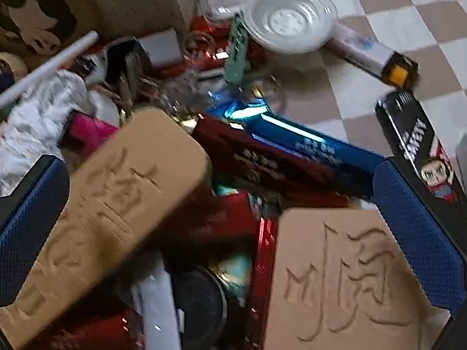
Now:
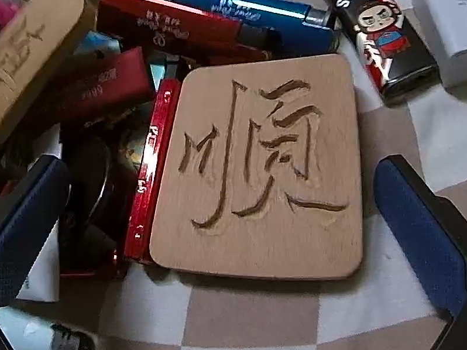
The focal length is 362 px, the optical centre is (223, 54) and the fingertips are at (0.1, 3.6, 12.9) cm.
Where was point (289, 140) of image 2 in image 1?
[371, 276]
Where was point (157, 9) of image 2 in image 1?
[254, 148]
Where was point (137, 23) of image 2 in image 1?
[233, 158]
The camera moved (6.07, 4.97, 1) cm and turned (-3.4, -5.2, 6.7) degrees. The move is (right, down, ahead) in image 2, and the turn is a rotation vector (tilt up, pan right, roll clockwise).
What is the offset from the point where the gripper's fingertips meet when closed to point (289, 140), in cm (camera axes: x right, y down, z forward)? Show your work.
Match in image 1: (371, 276)
Lens distortion: too large to triangulate
Depth by eye: about 10.8 cm
Right of the camera = (x - centre x) * depth / focal length = (289 - 223) * 10.8 / 362 = 2.0 cm
Down from the camera = (y - centre y) * depth / focal length = (140 - 54) * 10.8 / 362 = 2.6 cm
From the fingertips = (right, down, depth) - fingertips = (2.0, 2.6, 10.8) - (0.1, 3.6, 12.9) = (1.9, -1.0, -2.1) cm
Between the fingers? maybe
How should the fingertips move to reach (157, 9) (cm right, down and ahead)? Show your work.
Match in image 1: (254, 148)
Lens distortion: small
With the camera's turn undone = (254, 148) rotated by (3.4, 5.2, -6.7) degrees = (296, 120)
Parallax in x = 296 - 157 = 139 px
Pixels from centre = 296 - 223 = 73 px
Depth = (focal length * move right - pixels from centre * move ahead) / parallax = (362 * 6.07 - 73 * 1) / 139 = (2197.34 - 73) / 139 = 2124.34 / 139 = 15.3 cm
Right of the camera = (x - centre x) * depth / focal length = (157 - 223) * 15.3 / 362 = -2.8 cm
Down from the camera = (y - centre y) * depth / focal length = (9 - 54) * 15.3 / 362 = -1.9 cm
From the fingertips = (right, down, depth) - fingertips = (-2.8, -1.9, 15.3) - (0.1, 3.6, 12.9) = (-2.9, -5.5, 2.4) cm
Between the fingers? no
